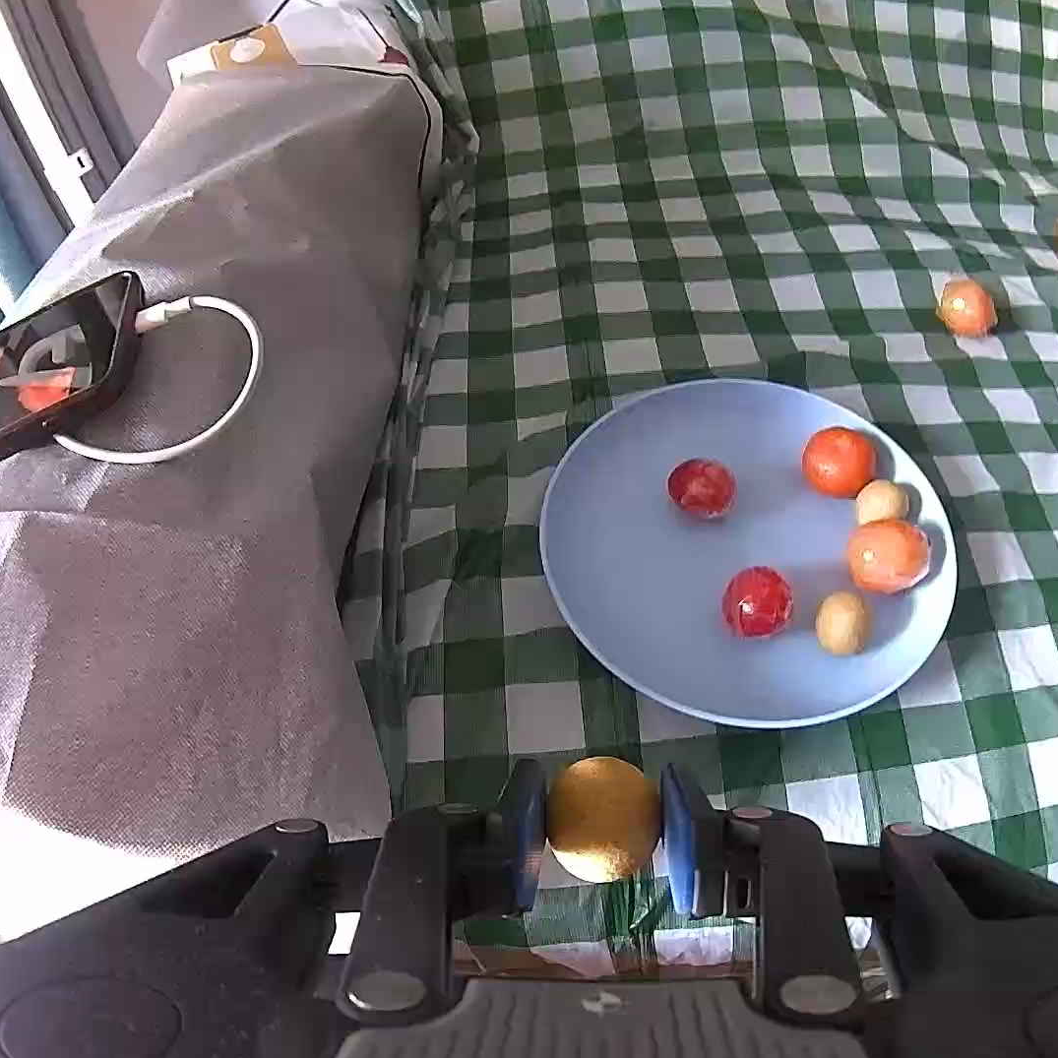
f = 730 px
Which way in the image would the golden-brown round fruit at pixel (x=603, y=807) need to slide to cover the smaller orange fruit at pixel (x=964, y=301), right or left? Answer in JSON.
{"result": "right"}
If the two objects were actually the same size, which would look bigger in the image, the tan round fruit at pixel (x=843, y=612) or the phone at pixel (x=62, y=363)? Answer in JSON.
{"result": "the phone"}
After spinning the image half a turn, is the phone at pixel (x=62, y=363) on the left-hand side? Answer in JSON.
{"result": "no"}
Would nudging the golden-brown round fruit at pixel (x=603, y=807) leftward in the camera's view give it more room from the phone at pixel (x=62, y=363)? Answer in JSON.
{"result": "no"}
